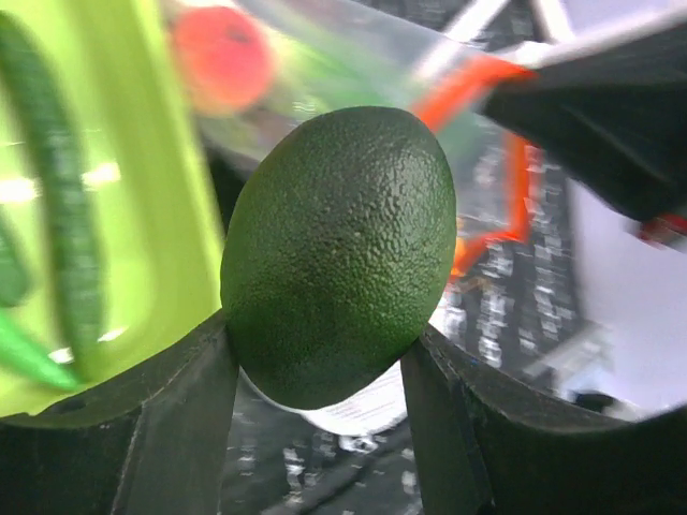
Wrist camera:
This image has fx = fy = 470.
- the spot at x=590, y=93 vs the spot at x=323, y=194 closest: the spot at x=323, y=194
- the spot at x=607, y=151 vs the spot at x=103, y=97 closest: the spot at x=607, y=151
- the spot at x=152, y=88 vs the spot at x=136, y=443 closest: the spot at x=136, y=443
- distance from camera to the spot at x=55, y=305: 27 cm
- dist the spot at x=103, y=97 to the spot at x=323, y=194: 24 cm
